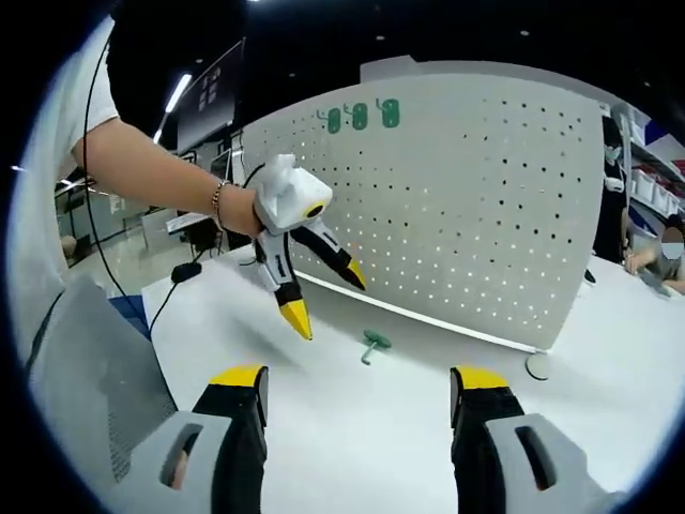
### Find the distance between the point at (214, 289) and the point at (203, 413). Use m.
0.470 m

### From the viewpoint of this shot, is the point at (258, 282) under 0.82 m away? (yes/no)
Yes

### How far off is the point at (291, 256) from whoever took this picture, in m?
0.504 m

### Where along the depth axis is the point at (214, 289), counting from the camera, in m?
0.443 m

### Report the point-to-point distance between the point at (221, 134) and the point at (258, 282). Use m.
0.583 m

### Of the point at (203, 413) and the point at (187, 394), is the latter farther from the camera? (yes/no)
Yes

### Measure how far the point at (187, 394) and the point at (304, 102) are from each other. Use m.
0.506 m

### Give me the range from the camera to the point at (221, 134). Use m.
0.609 m

